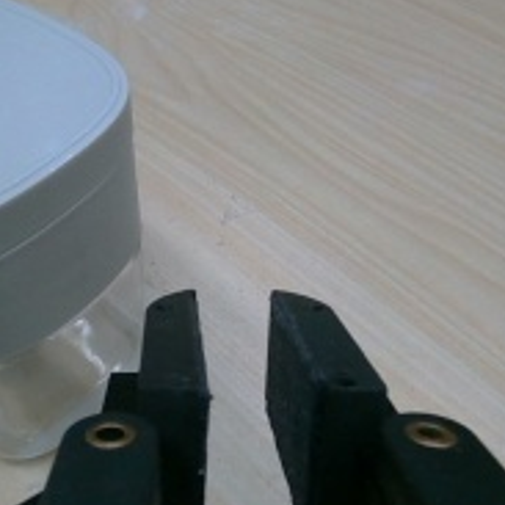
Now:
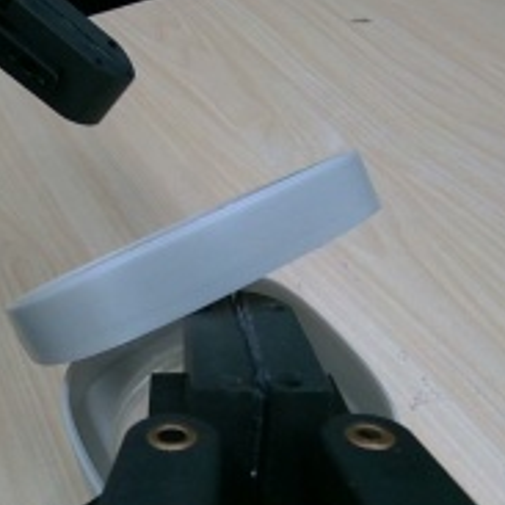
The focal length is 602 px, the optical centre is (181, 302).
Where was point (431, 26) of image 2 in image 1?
out of view
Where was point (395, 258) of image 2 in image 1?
[202, 101]
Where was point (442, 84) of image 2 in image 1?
out of view
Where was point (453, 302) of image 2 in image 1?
[259, 131]
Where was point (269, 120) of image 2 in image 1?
out of view
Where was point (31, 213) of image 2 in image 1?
out of view
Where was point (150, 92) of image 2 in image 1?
out of view
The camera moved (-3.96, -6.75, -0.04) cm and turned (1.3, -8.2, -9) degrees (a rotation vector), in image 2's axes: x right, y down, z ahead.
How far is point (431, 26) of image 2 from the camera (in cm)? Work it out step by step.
In image 1: out of view, so can't triangulate
Depth by eye ≈ 44.0 cm
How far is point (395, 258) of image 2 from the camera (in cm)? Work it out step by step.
In image 1: (202, 101)
Lens distortion: small
Without the rotation = (202, 101) rotated by (-1.3, 8.2, 9) degrees = (319, 125)
Parallax in y = 125 - 258 = -133 px
Pixels from centre = 125 - 302 = -177 px
Depth = (focal length * move down - pixels from centre * move ahead) / parallax = (602 * (-6.75) - (-177) * (-0.04)) / (-133) = (-4063.5 - 7.08) / (-133) = -4070.58 / (-133) = 30.6 cm
